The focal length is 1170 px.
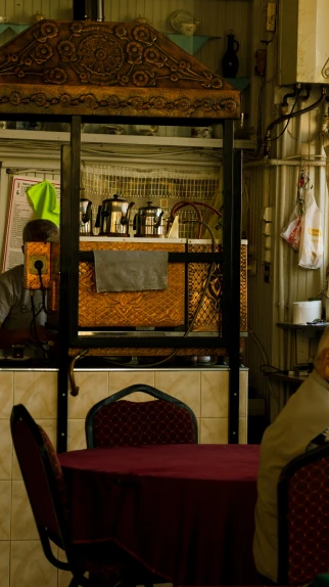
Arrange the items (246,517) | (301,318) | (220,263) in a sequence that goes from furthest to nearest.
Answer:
(301,318) → (220,263) → (246,517)

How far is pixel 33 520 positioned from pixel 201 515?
192 centimetres

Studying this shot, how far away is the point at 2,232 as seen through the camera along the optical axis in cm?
828

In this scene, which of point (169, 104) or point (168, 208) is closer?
point (169, 104)

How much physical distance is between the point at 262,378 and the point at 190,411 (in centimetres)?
322

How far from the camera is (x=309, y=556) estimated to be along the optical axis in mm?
3347

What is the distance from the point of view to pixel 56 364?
5704mm

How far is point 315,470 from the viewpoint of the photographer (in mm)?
3282

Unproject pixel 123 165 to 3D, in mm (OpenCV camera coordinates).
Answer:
(-296, -917, 8384)

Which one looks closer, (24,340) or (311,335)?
(24,340)

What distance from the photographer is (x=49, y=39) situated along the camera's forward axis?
18.5 feet

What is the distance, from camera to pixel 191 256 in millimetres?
5802

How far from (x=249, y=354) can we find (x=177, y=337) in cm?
268

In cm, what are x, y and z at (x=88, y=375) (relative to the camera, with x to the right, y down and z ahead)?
(-37, 40, 571)

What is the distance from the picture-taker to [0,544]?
18.2 feet

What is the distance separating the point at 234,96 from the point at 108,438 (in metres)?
1.88

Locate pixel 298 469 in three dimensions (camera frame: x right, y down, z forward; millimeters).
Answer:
(379, 497, 3282)

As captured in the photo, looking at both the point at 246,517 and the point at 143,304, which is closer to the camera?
the point at 246,517

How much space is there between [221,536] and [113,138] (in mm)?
4726

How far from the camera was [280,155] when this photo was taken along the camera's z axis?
8.08m

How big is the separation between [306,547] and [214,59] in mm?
5833

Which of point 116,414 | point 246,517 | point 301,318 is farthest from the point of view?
point 301,318

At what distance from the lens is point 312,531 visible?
3323 mm
